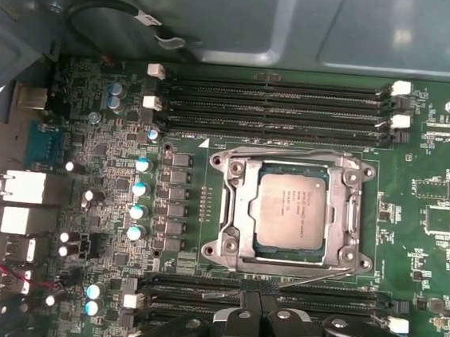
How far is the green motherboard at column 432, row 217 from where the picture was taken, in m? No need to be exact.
0.19 m.
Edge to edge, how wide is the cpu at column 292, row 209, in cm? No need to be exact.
5 cm.
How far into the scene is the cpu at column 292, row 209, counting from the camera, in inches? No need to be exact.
7 in.
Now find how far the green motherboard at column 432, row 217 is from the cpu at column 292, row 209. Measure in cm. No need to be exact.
9 cm.
